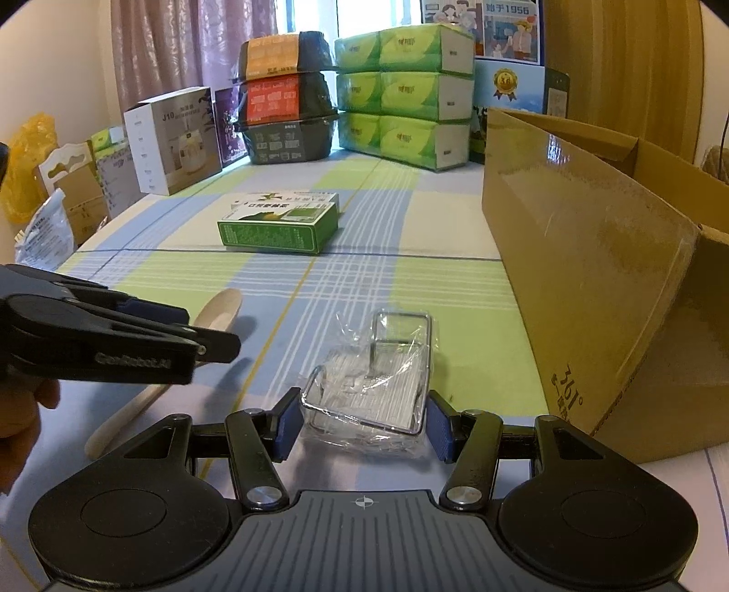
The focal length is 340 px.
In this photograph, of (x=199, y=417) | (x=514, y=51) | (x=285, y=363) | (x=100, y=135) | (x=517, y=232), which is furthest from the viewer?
(x=100, y=135)

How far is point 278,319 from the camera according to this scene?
0.24 m

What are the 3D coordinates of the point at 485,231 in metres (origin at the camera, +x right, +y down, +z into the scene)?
(0.130, -0.090, 0.343)

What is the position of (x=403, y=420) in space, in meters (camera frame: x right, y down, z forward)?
(0.015, 0.040, 0.124)

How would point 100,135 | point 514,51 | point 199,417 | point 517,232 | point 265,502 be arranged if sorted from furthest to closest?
point 100,135
point 514,51
point 517,232
point 199,417
point 265,502

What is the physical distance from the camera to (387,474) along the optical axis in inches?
5.79

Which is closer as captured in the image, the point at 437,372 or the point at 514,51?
the point at 437,372

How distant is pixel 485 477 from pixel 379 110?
609 mm

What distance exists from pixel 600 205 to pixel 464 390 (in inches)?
4.82

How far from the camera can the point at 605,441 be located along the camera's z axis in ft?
0.38

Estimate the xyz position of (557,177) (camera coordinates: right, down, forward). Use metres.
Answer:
(0.103, -0.073, 0.150)

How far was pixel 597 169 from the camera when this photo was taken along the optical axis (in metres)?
0.11

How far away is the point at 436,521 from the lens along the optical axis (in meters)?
0.05

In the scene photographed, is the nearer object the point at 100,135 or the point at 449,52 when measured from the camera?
the point at 449,52

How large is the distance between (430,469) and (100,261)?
0.46 meters

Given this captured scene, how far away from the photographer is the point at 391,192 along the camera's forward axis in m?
0.44

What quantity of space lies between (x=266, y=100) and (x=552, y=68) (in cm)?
57.2

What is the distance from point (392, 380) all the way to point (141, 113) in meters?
0.62

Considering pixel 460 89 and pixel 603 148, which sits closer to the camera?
pixel 603 148

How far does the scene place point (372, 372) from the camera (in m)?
0.15

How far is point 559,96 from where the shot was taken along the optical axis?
42.4 cm

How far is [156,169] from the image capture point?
0.49 metres

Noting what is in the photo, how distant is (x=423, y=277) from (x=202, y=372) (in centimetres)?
18.6
